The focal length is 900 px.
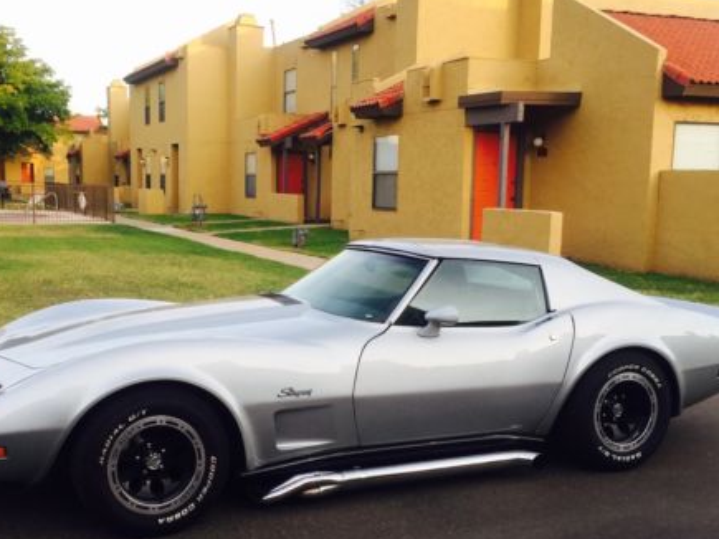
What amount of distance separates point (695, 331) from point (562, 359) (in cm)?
106

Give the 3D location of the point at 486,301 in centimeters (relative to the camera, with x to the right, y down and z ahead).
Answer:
(72, 18, 513)

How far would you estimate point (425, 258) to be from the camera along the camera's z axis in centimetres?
512

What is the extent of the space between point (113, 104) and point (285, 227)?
91.7 feet

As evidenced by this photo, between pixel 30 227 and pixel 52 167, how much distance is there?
181 ft

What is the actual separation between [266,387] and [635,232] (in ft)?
42.0

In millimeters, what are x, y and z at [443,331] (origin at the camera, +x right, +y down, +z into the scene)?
(449, 333, 4841)

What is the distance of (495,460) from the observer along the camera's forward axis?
191 inches

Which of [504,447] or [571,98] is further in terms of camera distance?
[571,98]

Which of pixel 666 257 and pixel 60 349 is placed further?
pixel 666 257

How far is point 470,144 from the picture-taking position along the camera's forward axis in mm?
18071

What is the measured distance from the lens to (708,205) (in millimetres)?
14662

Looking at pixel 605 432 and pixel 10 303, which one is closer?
pixel 605 432

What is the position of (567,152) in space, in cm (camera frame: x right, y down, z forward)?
(395, -221, 1754)

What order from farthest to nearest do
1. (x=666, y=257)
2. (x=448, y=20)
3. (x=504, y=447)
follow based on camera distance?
(x=448, y=20), (x=666, y=257), (x=504, y=447)

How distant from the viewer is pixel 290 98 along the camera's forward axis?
34.1m

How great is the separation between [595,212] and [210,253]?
768 cm

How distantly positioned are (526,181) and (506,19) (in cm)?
653

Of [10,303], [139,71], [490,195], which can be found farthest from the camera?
[139,71]

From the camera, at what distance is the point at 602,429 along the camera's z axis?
17.4 ft

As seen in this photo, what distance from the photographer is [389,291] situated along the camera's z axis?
4.98 meters

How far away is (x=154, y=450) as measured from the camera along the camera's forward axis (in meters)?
4.05

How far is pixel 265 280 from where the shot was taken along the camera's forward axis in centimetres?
1393
